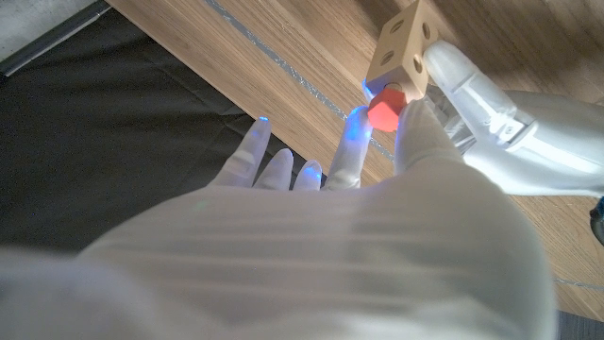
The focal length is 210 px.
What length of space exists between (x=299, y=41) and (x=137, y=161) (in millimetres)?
446

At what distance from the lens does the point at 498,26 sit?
0.199 m

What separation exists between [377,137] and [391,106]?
280 mm

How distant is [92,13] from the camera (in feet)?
1.630

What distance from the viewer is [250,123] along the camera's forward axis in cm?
59.4

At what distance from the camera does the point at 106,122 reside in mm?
477

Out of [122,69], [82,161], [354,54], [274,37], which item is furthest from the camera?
[122,69]

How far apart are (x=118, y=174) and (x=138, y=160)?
4.7 cm

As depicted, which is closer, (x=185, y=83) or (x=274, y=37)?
(x=274, y=37)

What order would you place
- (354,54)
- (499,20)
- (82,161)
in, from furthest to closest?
(82,161), (354,54), (499,20)

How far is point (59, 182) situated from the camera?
0.435 m

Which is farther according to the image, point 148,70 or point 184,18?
point 148,70

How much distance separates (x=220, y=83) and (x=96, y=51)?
0.279 meters

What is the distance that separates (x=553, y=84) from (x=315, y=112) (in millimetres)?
325

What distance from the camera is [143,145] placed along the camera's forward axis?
496mm

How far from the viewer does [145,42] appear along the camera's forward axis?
0.529 meters

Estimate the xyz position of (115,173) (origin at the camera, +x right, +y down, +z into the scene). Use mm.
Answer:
(-426, -8, 470)

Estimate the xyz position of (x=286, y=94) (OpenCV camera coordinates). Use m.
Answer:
(-0.041, -0.158, 0.437)

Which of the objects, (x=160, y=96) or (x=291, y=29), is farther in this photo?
(x=160, y=96)

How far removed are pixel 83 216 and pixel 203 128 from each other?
29.7 centimetres

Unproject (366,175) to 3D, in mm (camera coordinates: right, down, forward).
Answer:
(154, -5, 533)

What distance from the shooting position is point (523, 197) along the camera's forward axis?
34.4cm

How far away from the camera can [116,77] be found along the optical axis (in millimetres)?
496
